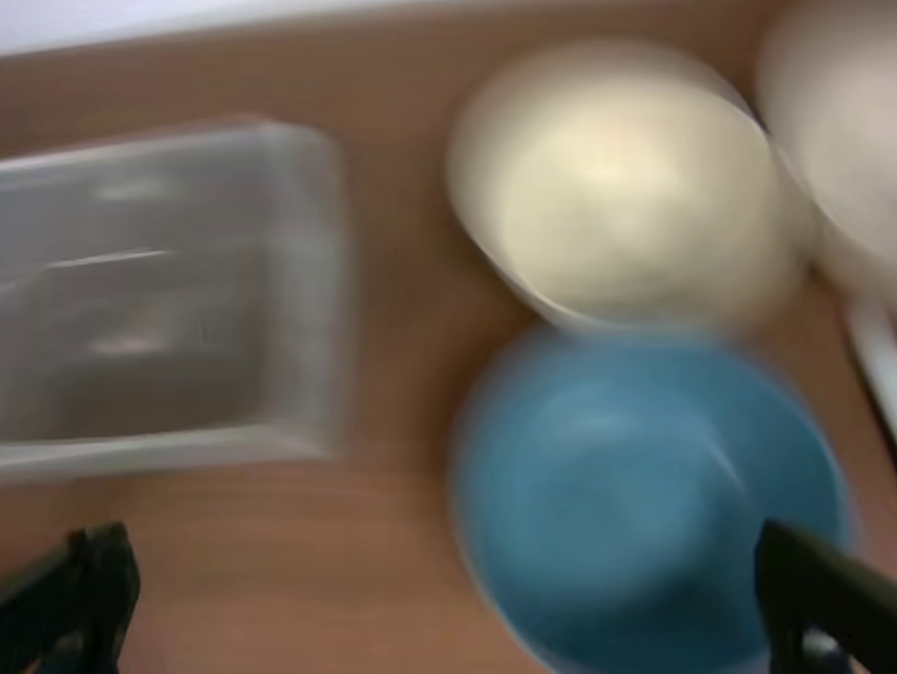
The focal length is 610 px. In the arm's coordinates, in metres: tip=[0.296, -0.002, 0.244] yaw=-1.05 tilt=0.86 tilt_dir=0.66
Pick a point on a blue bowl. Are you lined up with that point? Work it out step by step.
Blue bowl: at (642, 445)
Where the gripper would land if lowered vertically: (501, 590)
Offset right in the picture: about 0.080 m
Offset up in the picture: about 0.075 m
Picture right, in the arm's axes = (cos(yaw), sin(yaw)) = (cos(-1.05), sin(-1.05)) = (0.498, -0.867)
Picture up, in the arm's axes = (-sin(yaw), cos(yaw)) = (0.867, 0.498)
Move = offset right * picture right + offset up * picture up = 0.080 * (0.498, -0.867) + 0.075 * (0.867, 0.498) = (0.105, -0.032) m
Goal = tip + move = (0.296, -0.002) + (0.105, -0.032) = (0.401, -0.034) m
Distance to move = sqrt(0.105^2 + (-0.032)^2) = 0.110 m
Lined up (within 0.02 m)? 0.110 >= 0.02, so no
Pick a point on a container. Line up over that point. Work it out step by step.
Container: at (91, 301)
Where the gripper would land if lowered vertically: (501, 590)
Offset right in the picture: about -0.292 m
Offset up in the picture: about 0.192 m
Picture right, in the arm's axes = (cos(yaw), sin(yaw)) = (cos(-1.05), sin(-1.05)) = (0.498, -0.867)
Picture up, in the arm's axes = (-sin(yaw), cos(yaw)) = (0.867, 0.498)
Move = offset right * picture right + offset up * picture up = -0.292 * (0.498, -0.867) + 0.192 * (0.867, 0.498) = (0.021, 0.349) m
Goal = tip + move = (0.296, -0.002) + (0.021, 0.349) = (0.317, 0.347) m
Distance to move = sqrt(0.021^2 + 0.349^2) = 0.350 m
Lined up before moving (within 0.02 m)? 0.350 >= 0.02, so no
